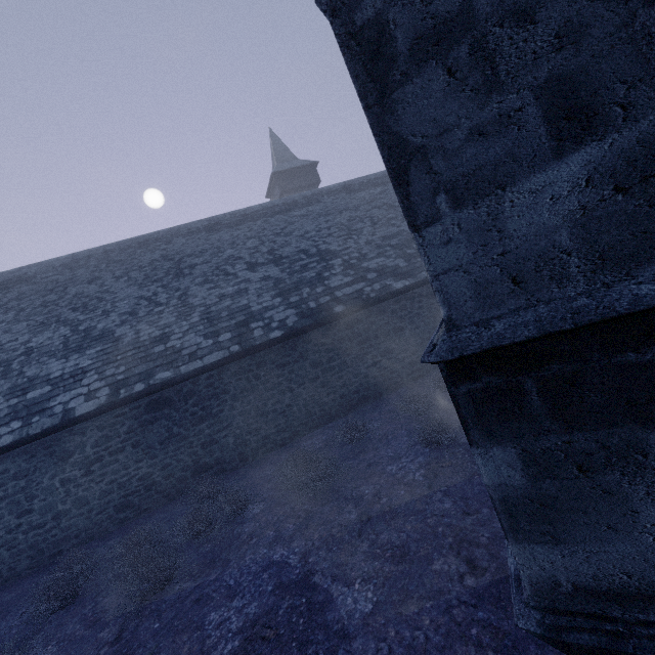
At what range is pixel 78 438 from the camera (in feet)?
25.6

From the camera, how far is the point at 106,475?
25.9ft

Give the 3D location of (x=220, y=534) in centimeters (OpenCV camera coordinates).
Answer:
(-192, 373, 589)

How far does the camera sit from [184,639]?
3.92 meters

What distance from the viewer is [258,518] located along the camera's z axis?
234 inches

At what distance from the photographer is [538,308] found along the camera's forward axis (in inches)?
77.2

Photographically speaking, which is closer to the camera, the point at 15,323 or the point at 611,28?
the point at 611,28

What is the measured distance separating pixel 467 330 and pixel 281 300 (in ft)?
27.7

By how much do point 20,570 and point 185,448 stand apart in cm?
412

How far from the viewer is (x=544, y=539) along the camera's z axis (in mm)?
2223

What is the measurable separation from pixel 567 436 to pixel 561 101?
6.24 feet

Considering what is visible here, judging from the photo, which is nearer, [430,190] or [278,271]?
[430,190]

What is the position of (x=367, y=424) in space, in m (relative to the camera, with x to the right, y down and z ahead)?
(1.03, 2.47, 8.35)

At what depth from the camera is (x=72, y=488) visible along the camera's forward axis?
7.70 m

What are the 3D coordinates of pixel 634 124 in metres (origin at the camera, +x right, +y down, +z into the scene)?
(1.54, -1.02, 1.64)

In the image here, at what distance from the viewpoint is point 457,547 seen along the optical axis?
3729mm

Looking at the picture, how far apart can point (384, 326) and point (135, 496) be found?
26.2ft

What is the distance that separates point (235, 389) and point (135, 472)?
305 cm

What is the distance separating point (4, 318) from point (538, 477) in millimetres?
14591

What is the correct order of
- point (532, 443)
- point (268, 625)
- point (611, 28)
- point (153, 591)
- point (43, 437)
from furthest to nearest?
1. point (43, 437)
2. point (153, 591)
3. point (268, 625)
4. point (532, 443)
5. point (611, 28)

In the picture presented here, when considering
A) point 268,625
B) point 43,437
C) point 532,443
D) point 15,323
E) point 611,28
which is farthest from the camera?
point 15,323

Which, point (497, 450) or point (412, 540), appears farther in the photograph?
point (412, 540)

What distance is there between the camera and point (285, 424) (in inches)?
360
